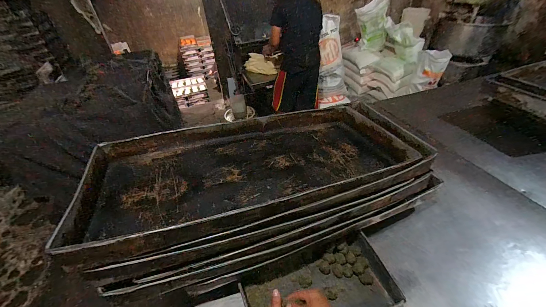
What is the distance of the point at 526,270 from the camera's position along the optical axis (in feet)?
1.968

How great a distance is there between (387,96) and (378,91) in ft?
0.376

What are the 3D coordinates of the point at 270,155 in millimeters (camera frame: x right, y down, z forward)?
(-8, 6, 681)

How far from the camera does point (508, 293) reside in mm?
569

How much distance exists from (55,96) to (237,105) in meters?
1.204

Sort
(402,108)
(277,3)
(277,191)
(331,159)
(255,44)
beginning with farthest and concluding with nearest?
1. (255,44)
2. (277,3)
3. (402,108)
4. (331,159)
5. (277,191)

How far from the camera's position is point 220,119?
2824 mm

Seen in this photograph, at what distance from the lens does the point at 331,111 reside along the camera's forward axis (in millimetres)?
847

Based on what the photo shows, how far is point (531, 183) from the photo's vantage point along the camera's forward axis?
782 millimetres

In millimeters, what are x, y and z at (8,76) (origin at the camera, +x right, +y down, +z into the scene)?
(-1594, -464, 1412)

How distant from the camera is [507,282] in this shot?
0.585 meters

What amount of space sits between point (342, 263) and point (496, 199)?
1.839ft

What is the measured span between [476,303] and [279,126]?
0.691 meters

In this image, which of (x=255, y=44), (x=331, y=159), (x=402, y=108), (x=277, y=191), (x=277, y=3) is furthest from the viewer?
(x=255, y=44)

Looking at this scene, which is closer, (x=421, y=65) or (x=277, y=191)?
(x=277, y=191)

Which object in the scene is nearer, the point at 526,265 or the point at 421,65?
the point at 526,265

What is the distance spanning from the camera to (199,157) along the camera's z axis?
2.246 feet

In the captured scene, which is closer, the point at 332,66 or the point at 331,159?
the point at 331,159

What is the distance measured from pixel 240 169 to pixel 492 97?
118.8cm

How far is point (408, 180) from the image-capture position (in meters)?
0.619

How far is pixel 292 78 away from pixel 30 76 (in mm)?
1857

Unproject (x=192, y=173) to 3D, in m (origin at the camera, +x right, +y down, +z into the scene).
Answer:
(-0.217, 0.054, 0.631)

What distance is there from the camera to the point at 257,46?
2.065 metres
